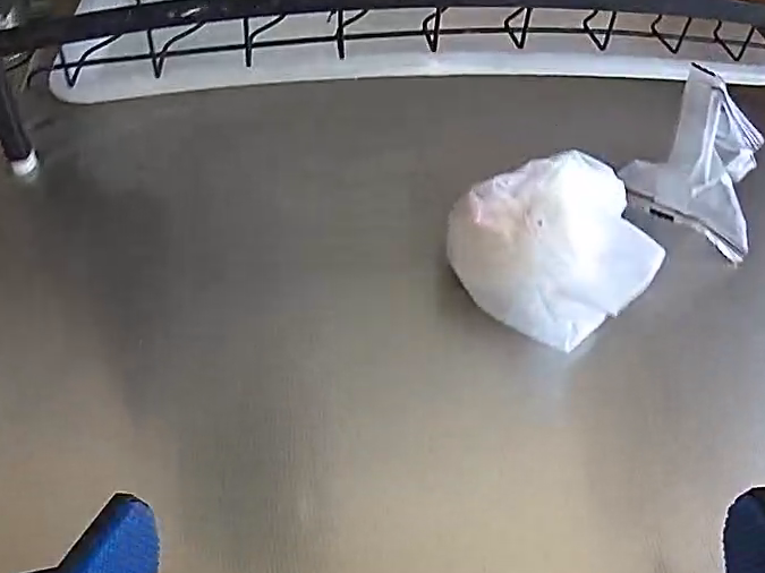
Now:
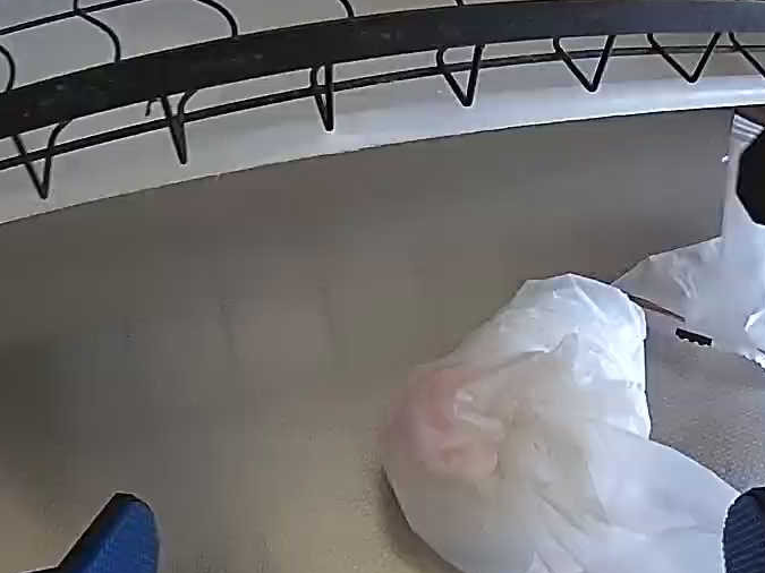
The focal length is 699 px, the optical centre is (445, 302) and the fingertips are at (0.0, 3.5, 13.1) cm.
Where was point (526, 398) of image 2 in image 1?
[538, 189]
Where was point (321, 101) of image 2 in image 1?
[430, 39]
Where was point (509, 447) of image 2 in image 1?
[525, 218]
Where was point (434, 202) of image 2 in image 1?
[496, 117]
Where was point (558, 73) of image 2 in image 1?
[583, 40]
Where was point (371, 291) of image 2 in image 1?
[449, 161]
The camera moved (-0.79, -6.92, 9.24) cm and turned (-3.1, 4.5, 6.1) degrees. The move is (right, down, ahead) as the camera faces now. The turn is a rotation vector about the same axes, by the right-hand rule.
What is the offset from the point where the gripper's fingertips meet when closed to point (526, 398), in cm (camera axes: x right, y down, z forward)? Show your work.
Same point in image 1: (538, 189)
Lens distortion: small
With the camera's turn undone = (538, 189) rotated by (3.1, -4.5, -6.1) degrees = (469, 144)
Shift in y = 144 − 398 = -254 px
Pixels from centre = 144 − 302 = -158 px
Depth = (focal length × move down − pixels from centre × move ahead) ÷ shift = (699 × (-6.92) − (-158) × 9.24) ÷ (-254) = (-4837.08 − (-1459.92)) ÷ (-254) = -3377.16 ÷ (-254) = 13.3 cm
Right of the camera = (x − centre x) × depth ÷ focal length = (526 − 445) × 13.3 ÷ 699 = 1.5 cm
Down from the camera = (y − centre y) × depth ÷ focal length = (398 − 302) × 13.3 ÷ 699 = 1.8 cm
Offset = (right, down, depth) − fingertips = (1.5, 1.8, 13.3) − (0.0, 3.5, 13.1) = (1.5, -1.7, 0.2) cm
Between the fingers? maybe
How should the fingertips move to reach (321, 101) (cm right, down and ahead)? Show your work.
Same point in image 1: (430, 39)
Lens distortion: too large to triangulate
Estimated depth ≈ 17.4 cm
Right of the camera ≈ -3.2 cm
Down from the camera ≈ -5.2 cm
Offset = (right, down, depth) − fingertips = (-3.2, -5.2, 17.4) − (0.0, 3.5, 13.1) = (-3.2, -8.7, 4.3) cm
Between the fingers? no
